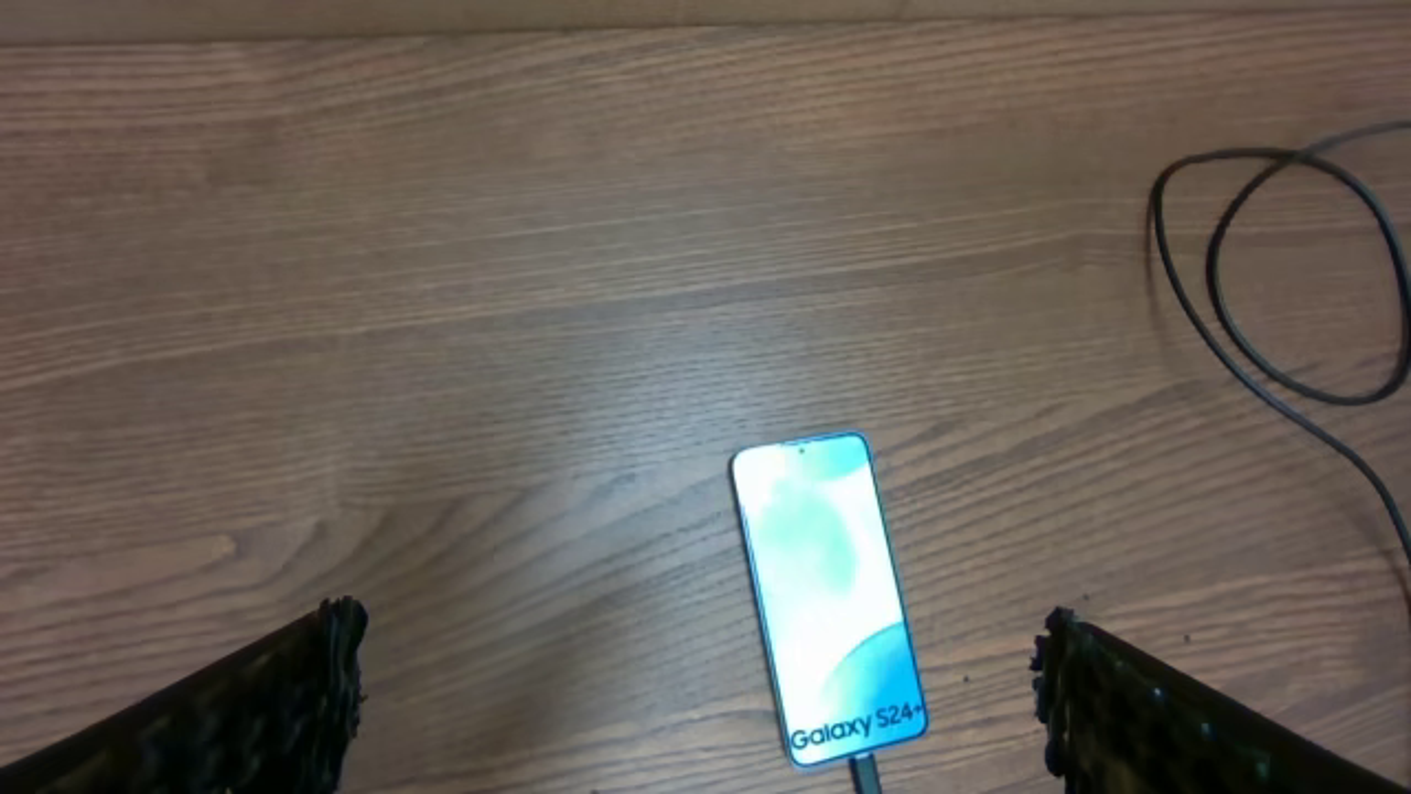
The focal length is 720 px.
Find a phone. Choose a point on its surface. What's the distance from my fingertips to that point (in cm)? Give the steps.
Where the fingertips would meet: pixel (699, 651), depth: about 9.5 cm
Phone: pixel (849, 695), depth: about 35.5 cm
Forward = object depth - fingertip depth = 35.5 - 9.5 = 26.0 cm
Right of the fingertips: about 7.2 cm
Down from the fingertips: about 11.4 cm
Distance = sqrt(forward^2 + right^2 + down^2) = sqrt(26.0^2 + 7.2^2 + 11.4^2) = 29.3 cm
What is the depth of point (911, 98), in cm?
44.1
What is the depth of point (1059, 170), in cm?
45.1
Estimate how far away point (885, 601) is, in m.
0.37
